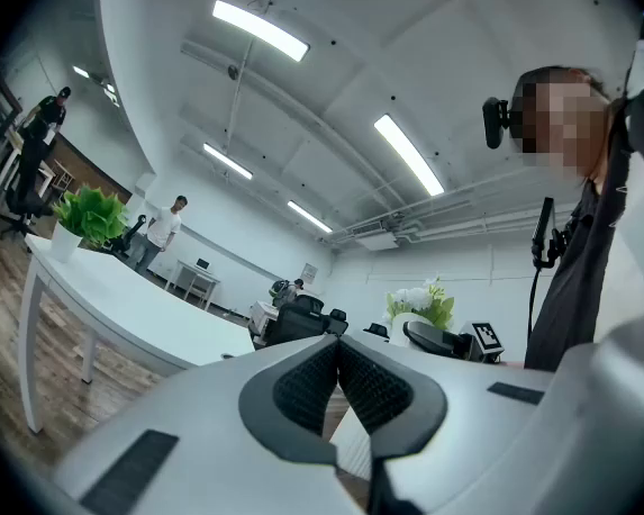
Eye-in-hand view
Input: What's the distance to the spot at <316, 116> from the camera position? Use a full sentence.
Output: The spot at <316, 116> sits 2.12 meters from the camera.
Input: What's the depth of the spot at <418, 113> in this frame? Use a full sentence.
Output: Along the camera's viewing axis, the spot at <418, 113> is 1.56 meters out.
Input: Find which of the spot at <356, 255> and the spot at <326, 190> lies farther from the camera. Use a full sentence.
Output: In terms of distance to the camera, between the spot at <356, 255> and the spot at <326, 190> the larger belongs to the spot at <356, 255>.
